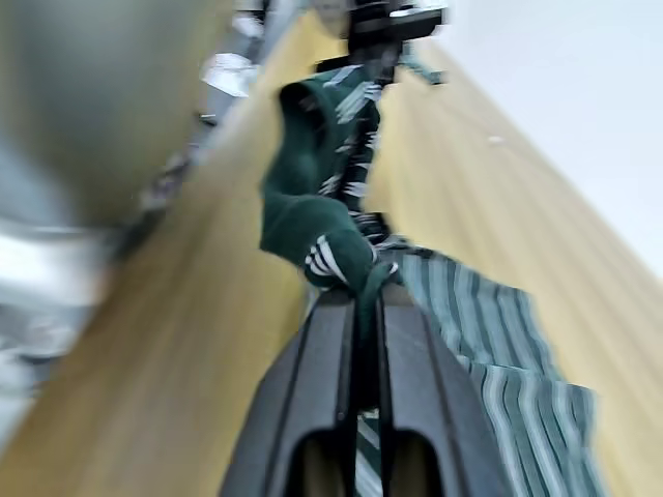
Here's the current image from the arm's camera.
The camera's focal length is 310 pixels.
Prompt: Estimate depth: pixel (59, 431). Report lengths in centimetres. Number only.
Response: 14

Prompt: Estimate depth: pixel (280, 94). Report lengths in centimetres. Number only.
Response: 15

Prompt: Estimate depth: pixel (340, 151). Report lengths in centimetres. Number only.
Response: 18

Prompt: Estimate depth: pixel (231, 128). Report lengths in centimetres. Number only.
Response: 38

